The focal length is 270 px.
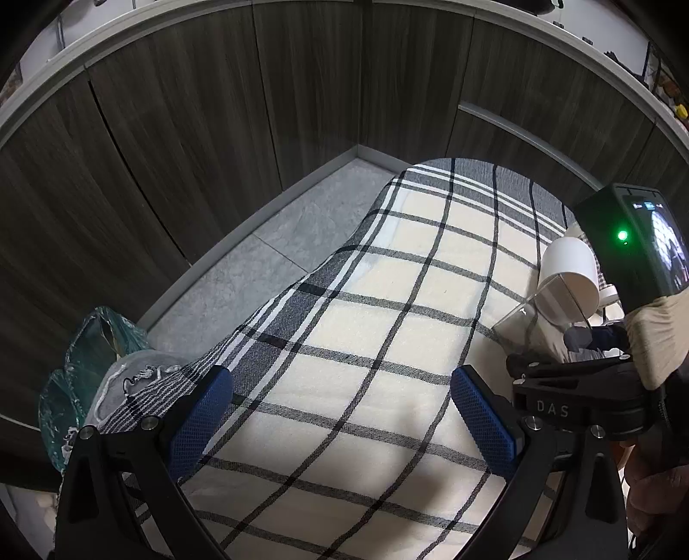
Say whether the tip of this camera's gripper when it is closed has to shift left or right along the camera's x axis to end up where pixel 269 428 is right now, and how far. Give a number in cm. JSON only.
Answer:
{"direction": "left", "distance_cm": 4.9}

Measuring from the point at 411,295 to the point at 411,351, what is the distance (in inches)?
1.95

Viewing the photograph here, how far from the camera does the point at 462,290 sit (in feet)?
0.723

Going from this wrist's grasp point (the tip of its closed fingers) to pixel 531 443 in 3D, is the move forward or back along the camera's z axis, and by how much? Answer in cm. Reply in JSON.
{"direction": "back", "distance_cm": 7.8}

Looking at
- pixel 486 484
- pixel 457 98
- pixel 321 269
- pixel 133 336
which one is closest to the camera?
pixel 486 484

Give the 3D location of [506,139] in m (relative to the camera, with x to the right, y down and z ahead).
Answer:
(0.533, -0.496, 0.626)

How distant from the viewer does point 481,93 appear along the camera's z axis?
0.565 metres

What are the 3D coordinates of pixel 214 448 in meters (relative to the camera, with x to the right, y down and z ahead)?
(-0.088, 0.107, 0.142)

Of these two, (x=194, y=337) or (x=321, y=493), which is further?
(x=194, y=337)

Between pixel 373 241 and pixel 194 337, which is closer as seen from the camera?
pixel 373 241

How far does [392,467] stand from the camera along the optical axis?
0.492 feet

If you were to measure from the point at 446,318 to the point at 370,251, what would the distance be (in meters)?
0.091

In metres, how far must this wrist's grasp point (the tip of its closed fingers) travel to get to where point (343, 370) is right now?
0.059

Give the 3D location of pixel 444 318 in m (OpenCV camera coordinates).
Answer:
(0.084, 0.021, 0.207)

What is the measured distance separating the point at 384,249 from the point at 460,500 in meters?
0.225

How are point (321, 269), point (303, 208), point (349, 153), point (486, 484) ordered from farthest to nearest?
point (349, 153)
point (303, 208)
point (321, 269)
point (486, 484)

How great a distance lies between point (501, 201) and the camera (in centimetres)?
28.8

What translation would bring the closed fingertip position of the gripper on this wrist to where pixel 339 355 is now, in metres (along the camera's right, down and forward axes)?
(-0.002, 0.012, 0.061)

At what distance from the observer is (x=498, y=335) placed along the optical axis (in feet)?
0.647

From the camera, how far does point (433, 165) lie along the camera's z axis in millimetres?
320

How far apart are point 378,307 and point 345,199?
86.2cm

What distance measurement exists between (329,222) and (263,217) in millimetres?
241

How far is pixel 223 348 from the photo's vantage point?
0.608ft

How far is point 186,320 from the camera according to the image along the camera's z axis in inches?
28.62

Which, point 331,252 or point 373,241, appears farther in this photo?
point 331,252

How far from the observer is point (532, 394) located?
0.106m

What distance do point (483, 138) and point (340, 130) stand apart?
549mm
